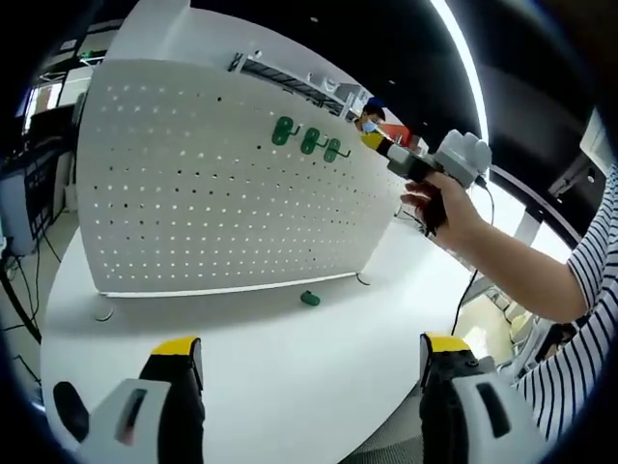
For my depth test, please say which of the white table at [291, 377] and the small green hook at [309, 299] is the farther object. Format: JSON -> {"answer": "small green hook"}
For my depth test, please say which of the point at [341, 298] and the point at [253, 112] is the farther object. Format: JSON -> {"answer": "point at [341, 298]"}
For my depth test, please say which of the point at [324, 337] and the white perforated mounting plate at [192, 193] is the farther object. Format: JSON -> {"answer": "point at [324, 337]"}
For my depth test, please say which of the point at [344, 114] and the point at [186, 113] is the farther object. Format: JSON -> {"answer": "point at [344, 114]"}
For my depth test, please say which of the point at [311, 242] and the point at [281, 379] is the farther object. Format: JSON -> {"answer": "point at [311, 242]"}
